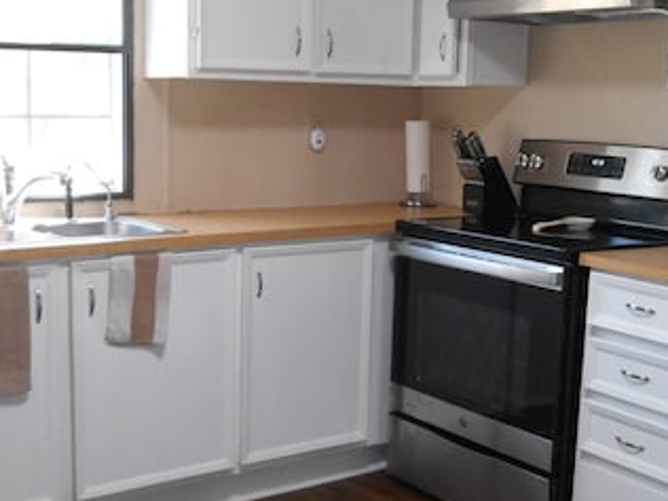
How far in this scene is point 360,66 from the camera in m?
3.90

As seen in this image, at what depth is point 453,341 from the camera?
352 cm

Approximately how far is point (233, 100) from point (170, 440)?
1.35 meters

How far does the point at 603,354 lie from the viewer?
306 cm

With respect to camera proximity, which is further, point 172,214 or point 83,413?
point 172,214

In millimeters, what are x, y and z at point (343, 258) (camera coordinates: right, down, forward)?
(33, 29, 3640)

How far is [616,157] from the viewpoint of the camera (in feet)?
11.8

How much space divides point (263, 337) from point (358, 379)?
17.8 inches

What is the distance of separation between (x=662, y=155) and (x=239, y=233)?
1414mm

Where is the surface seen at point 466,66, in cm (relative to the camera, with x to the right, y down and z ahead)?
(49, -68, 385)

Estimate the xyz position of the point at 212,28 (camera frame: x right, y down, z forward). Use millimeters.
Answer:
(-413, -754, 3532)

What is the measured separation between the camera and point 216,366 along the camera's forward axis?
11.1 feet

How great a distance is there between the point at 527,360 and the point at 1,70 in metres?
1.98

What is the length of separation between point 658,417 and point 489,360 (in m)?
0.62

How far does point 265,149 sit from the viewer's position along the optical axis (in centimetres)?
408

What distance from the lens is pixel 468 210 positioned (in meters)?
3.88

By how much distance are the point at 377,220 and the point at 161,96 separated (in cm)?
91

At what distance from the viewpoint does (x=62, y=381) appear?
308 cm

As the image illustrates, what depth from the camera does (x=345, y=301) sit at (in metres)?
3.67

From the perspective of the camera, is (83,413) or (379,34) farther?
(379,34)
